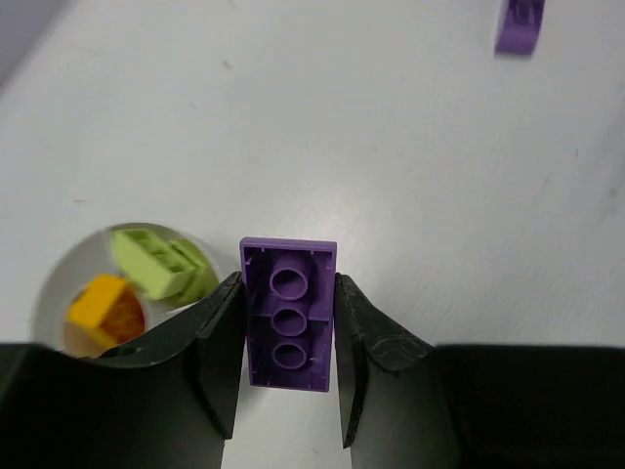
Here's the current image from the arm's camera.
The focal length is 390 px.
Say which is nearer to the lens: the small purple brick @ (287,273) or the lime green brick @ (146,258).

The small purple brick.

